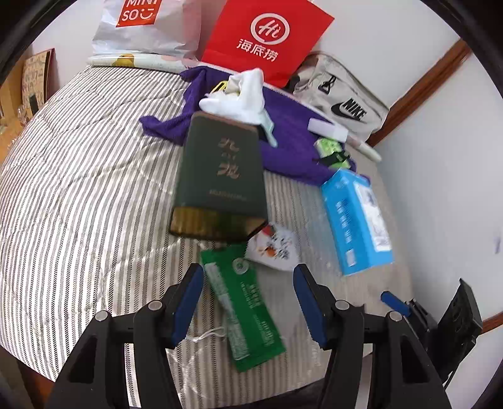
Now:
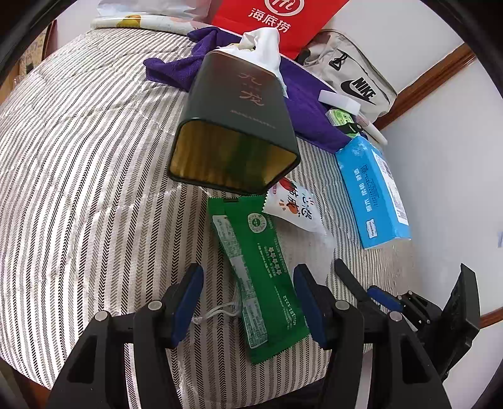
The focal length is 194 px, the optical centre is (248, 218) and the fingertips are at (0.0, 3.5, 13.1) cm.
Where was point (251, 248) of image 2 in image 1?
[236, 286]
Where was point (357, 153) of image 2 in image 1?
[339, 186]
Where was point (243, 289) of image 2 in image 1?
[229, 317]
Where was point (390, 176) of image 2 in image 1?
[372, 204]
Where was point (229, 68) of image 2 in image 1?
[211, 134]
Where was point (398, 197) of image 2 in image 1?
[380, 224]
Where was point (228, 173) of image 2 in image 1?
[216, 228]
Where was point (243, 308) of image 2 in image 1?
[229, 331]
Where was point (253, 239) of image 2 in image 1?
[237, 279]
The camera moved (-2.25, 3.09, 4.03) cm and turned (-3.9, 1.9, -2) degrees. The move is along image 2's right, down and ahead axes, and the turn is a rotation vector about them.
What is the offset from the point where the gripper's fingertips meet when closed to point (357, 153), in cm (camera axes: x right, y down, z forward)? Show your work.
In image 1: (339, 186)
Lens distortion: too large to triangulate
Estimated depth ≈ 23.4 cm
Right of the camera ≈ 15.6 cm
Down from the camera ≈ -9.4 cm
From the fingertips = (right, down, depth) − fingertips = (15.6, -9.4, 23.4) − (0.0, 3.5, 13.1) = (15.6, -12.9, 10.3) cm
Between the fingers? no
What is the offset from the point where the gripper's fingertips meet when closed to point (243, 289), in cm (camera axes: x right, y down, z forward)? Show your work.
In image 1: (229, 317)
Lens distortion: too large to triangulate
Estimated depth ≈ 12.1 cm
Right of the camera ≈ -0.3 cm
Down from the camera ≈ 4.7 cm
From the fingertips = (right, down, depth) − fingertips = (-0.3, 4.7, 12.1) − (0.0, 3.5, 13.1) = (-0.3, 1.2, -1.0) cm
Between the fingers? yes
